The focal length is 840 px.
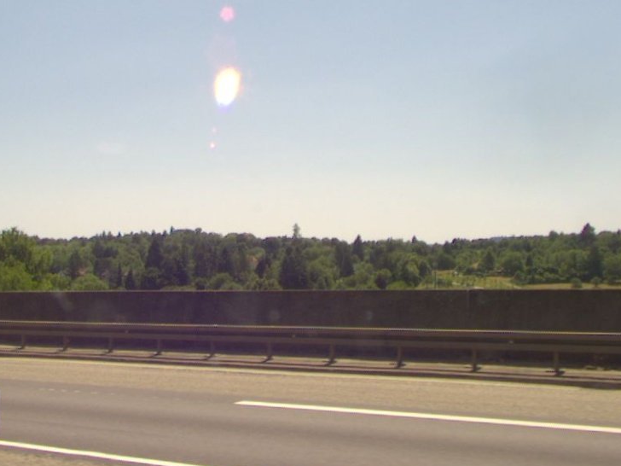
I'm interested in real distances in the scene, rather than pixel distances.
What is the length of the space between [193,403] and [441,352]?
6.43m

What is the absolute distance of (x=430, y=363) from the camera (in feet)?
52.0

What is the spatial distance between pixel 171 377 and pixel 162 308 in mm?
4493

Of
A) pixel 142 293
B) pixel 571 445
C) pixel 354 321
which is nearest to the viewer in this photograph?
pixel 571 445

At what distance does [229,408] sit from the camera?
35.9 ft

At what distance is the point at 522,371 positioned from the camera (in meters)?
14.8

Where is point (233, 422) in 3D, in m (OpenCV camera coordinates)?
(-0.91, 2.12, 9.61)

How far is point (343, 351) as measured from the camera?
17024 millimetres

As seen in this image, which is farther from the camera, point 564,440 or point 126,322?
point 126,322

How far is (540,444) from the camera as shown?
862 cm

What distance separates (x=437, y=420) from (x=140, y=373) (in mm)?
7006

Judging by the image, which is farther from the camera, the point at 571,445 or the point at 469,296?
the point at 469,296

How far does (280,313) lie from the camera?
17618 mm

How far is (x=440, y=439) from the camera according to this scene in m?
8.67

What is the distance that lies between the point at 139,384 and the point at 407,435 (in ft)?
19.1

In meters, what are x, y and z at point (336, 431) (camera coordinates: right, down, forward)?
(0.27, 2.08, 9.16)

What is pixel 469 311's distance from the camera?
16057mm

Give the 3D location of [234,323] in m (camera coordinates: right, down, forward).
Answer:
(-1.68, 1.90, 18.06)

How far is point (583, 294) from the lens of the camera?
1530 centimetres

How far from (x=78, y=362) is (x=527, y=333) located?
29.3ft

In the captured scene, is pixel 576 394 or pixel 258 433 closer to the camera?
pixel 258 433

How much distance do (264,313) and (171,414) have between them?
7705 millimetres

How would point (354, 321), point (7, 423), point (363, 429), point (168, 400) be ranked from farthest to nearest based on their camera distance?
point (354, 321) > point (168, 400) > point (363, 429) > point (7, 423)
